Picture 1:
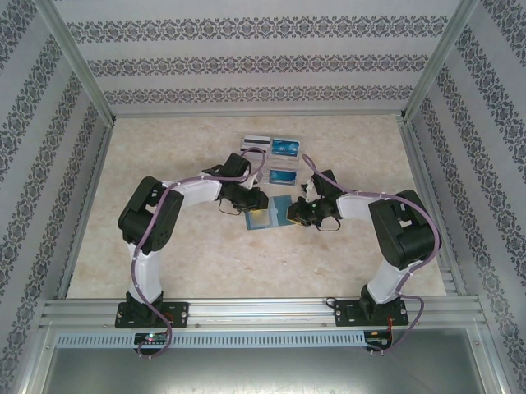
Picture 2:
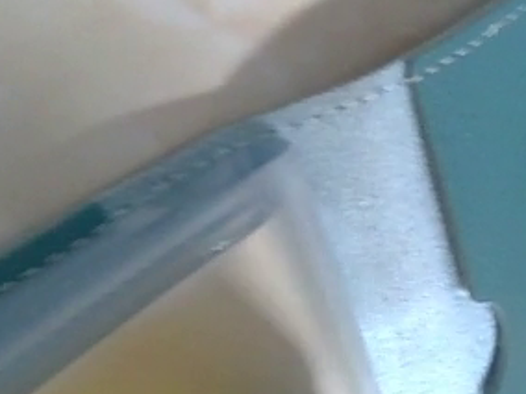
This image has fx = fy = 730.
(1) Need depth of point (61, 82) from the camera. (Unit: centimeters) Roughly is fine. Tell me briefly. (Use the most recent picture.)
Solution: Around 8 centimeters.
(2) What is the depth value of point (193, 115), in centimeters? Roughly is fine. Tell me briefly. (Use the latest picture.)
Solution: It's roughly 9 centimeters from the lens.
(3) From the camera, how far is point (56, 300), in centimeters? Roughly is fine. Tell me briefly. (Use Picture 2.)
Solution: Estimated at 9 centimeters.
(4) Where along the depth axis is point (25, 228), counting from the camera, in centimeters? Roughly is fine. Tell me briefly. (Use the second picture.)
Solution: The camera is 9 centimeters from point (25, 228).
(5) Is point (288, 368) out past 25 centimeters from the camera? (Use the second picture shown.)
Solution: Nope.
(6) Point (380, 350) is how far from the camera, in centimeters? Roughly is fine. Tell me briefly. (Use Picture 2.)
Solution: 11 centimeters.
